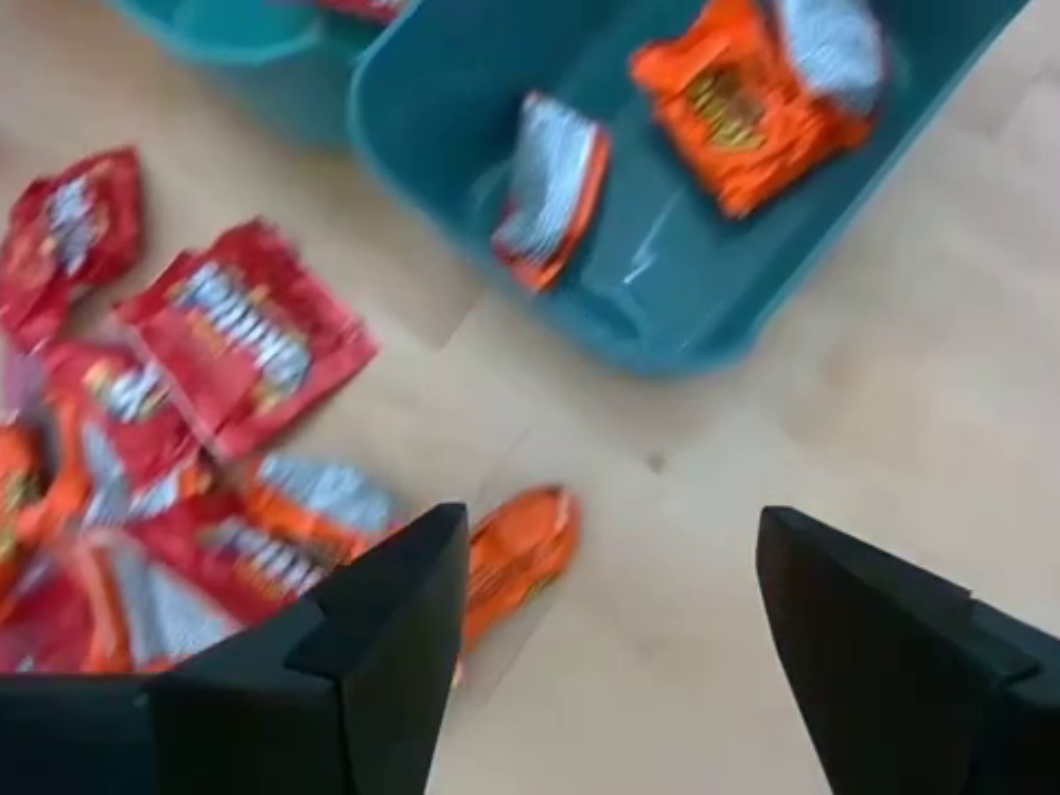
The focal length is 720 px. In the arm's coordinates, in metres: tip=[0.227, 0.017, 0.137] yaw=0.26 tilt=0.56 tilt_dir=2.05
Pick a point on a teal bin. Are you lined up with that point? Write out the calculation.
Teal bin: pixel (665, 297)
Going straight down, the gripper lands at: (635, 527)
Gap right in the picture ≈ 0.013 m
Gap up in the picture ≈ 0.084 m
Picture right, in the arm's axes = (cos(yaw), sin(yaw)) = (cos(0.26), sin(0.26)) = (0.966, 0.257)
Picture up, in the arm's axes = (-sin(yaw), cos(yaw)) = (-0.257, 0.966)
Move = gap right × picture right + gap up × picture up = 0.013 × (0.966, 0.257) + 0.084 × (-0.257, 0.966) = (-0.009, 0.084) m
Goal = tip + move = (0.227, 0.017) + (-0.009, 0.084) = (0.218, 0.101) m
Distance to move = √((-0.009)² + 0.084²) = 0.084 m
Lined up (within 0.02 m)? 0.084 ≥ 0.02, so no
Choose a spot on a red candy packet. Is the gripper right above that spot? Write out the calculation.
Red candy packet: pixel (71, 246)
Going straight down, the gripper lands at: (635, 527)
Gap right in the picture ≈ -0.219 m
Gap up in the picture ≈ 0.110 m
Picture right, in the arm's axes = (cos(yaw), sin(yaw)) = (cos(0.26), sin(0.26)) = (0.966, 0.257)
Picture up, in the arm's axes = (-sin(yaw), cos(yaw)) = (-0.257, 0.966)
Move = gap right × picture right + gap up × picture up = -0.219 × (0.966, 0.257) + 0.110 × (-0.257, 0.966) = (-0.240, 0.050) m
Goal = tip + move = (0.227, 0.017) + (-0.240, 0.050) = (-0.013, 0.067) m
Distance to move = √((-0.240)² + 0.050²) = 0.245 m
Lined up (within 0.02 m)? 0.245 ≥ 0.02, so no
